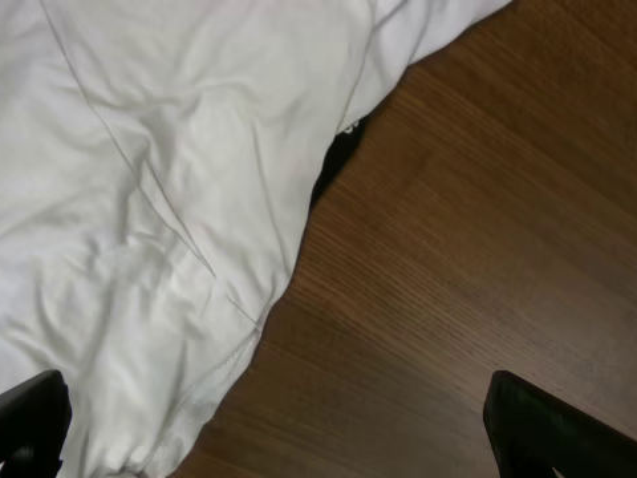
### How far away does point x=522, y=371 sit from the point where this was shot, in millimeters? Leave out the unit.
262

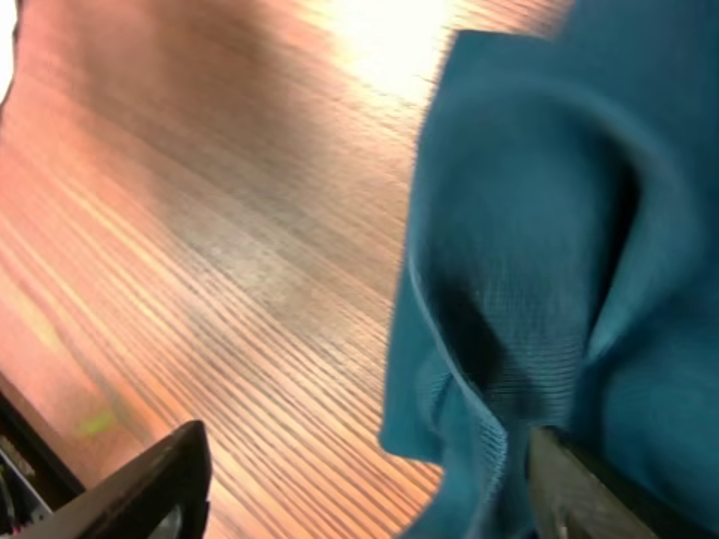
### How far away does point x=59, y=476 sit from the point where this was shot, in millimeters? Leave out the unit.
374

